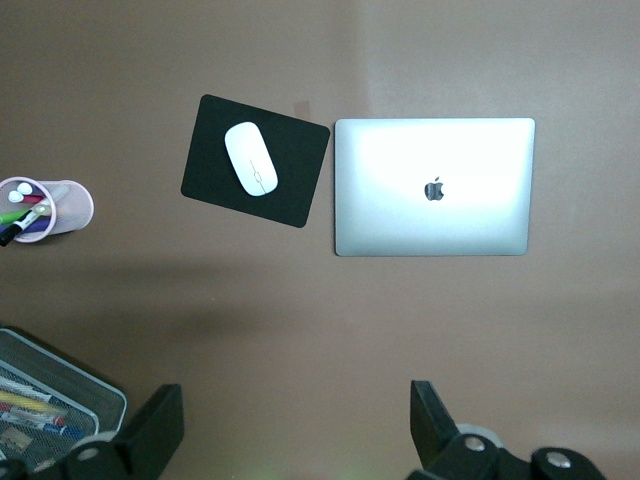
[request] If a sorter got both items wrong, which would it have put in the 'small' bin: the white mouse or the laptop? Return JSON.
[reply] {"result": "the laptop"}
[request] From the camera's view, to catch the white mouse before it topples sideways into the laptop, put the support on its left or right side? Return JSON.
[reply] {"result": "right"}
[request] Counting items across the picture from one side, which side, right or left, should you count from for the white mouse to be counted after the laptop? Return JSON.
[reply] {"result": "right"}
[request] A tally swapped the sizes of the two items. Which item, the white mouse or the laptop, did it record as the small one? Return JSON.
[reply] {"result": "the laptop"}
